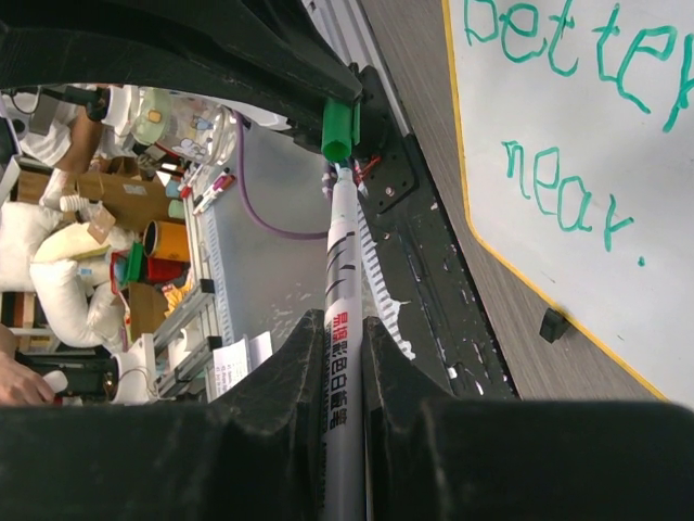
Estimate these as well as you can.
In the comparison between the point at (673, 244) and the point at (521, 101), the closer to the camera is the point at (673, 244).
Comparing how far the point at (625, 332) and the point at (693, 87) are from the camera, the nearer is the point at (693, 87).
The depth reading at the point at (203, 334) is 89.7 cm.
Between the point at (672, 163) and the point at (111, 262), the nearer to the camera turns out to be the point at (672, 163).
